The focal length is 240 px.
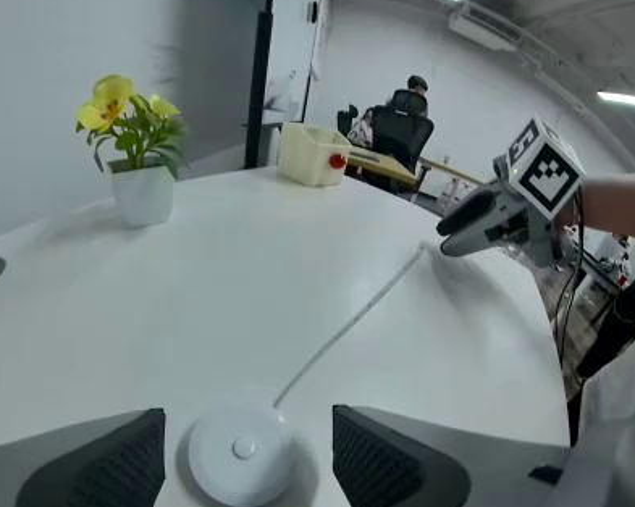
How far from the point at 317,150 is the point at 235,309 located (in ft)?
1.206

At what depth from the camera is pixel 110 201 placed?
0.886 ft

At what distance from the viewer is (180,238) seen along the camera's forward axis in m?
0.234

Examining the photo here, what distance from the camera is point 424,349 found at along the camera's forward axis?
0.196m

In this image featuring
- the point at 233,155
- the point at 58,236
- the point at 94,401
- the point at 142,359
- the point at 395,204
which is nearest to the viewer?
the point at 94,401

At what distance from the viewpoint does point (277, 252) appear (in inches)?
10.13

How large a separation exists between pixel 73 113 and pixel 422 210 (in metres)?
0.781

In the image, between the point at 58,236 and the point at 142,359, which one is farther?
the point at 58,236

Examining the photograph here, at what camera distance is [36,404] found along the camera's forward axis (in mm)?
61

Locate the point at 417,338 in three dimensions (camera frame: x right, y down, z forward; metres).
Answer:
(0.089, 0.070, 0.206)

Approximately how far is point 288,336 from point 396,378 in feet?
0.277

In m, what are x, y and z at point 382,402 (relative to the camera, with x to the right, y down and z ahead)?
(0.047, 0.095, 0.144)

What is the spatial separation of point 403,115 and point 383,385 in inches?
93.11

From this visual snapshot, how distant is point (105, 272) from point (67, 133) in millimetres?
452

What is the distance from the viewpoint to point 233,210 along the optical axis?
0.321 meters

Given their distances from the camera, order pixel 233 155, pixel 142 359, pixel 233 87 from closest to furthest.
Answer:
pixel 142 359 < pixel 233 87 < pixel 233 155

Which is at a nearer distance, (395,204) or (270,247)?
(270,247)

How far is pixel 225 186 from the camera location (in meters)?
0.396

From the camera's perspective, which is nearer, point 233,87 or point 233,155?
point 233,87

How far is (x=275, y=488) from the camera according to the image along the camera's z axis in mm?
77

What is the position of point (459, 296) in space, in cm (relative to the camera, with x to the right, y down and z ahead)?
(17.3, 4.7, 28.8)

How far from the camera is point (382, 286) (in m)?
0.257

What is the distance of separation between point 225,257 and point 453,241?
30.1 centimetres
